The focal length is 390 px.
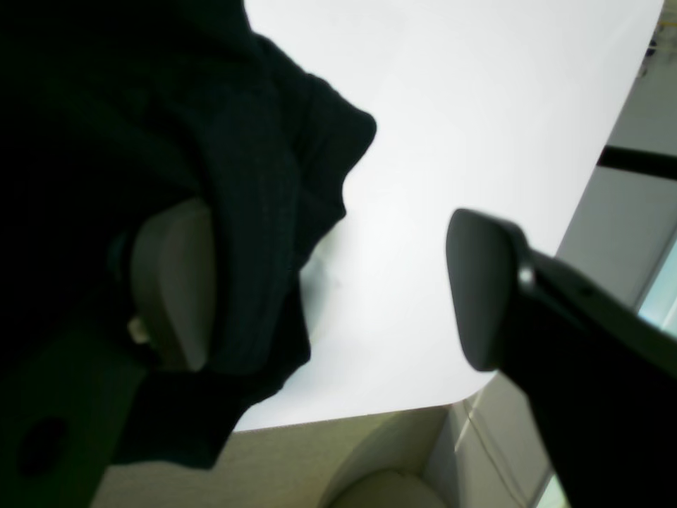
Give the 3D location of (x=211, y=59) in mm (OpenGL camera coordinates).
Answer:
(-37, 57, -113)

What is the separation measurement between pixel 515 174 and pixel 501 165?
0.014 meters

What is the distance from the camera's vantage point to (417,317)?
0.223 metres

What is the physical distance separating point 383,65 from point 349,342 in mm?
132

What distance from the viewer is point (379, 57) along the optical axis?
15.4 centimetres

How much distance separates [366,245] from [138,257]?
12.7cm

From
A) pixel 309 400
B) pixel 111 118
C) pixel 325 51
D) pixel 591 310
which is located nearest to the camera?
pixel 591 310

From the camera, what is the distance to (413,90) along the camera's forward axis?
0.167m

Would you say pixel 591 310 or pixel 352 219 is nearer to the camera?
pixel 591 310

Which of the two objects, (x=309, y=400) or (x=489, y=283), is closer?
(x=489, y=283)

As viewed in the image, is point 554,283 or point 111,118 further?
point 111,118

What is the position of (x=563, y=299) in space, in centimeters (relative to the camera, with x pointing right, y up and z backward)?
(3.9, -0.8, -6.8)

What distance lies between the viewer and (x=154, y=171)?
0.098 meters

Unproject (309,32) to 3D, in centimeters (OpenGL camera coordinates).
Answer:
(-1.0, 7.9, -13.7)

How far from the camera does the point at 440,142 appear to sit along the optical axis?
0.185 metres

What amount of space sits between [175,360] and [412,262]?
0.486ft

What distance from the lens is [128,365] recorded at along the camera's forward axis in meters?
0.073

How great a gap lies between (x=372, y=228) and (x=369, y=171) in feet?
0.091

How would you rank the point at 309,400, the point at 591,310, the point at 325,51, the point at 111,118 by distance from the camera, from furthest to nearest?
the point at 309,400, the point at 325,51, the point at 111,118, the point at 591,310

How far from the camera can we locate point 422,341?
0.233 meters

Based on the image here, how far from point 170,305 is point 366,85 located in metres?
0.121

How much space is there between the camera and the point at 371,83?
156mm

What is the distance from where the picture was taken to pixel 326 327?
19.2 centimetres
